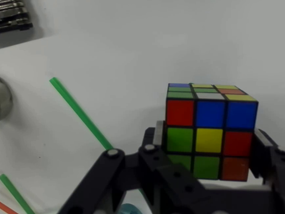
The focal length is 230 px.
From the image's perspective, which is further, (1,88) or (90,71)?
(1,88)

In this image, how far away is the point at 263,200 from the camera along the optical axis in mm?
83

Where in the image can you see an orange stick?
(7, 208)

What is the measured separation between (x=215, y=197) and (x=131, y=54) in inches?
7.68

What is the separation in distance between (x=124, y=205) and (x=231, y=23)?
28.4 centimetres

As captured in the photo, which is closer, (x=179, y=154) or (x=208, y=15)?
(x=179, y=154)

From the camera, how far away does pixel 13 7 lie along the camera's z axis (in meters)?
0.243

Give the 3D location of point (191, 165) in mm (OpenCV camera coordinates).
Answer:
(33, 40, 152)

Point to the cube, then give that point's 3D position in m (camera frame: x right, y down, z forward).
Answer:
(209,140), at (0.044, 0.022, 0.146)

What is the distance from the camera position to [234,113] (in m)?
0.140

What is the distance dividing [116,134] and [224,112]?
0.183m

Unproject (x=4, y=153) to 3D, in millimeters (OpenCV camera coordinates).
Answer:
(-215, 72, 364)

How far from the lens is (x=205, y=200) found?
0.256 feet

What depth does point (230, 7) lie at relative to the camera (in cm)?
21.0

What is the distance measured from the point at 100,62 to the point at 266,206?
0.225 meters

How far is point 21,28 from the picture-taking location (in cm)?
25.2

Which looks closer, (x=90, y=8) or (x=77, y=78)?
(x=90, y=8)

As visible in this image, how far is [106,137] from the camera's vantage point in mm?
305

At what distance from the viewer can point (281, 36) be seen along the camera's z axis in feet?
0.685
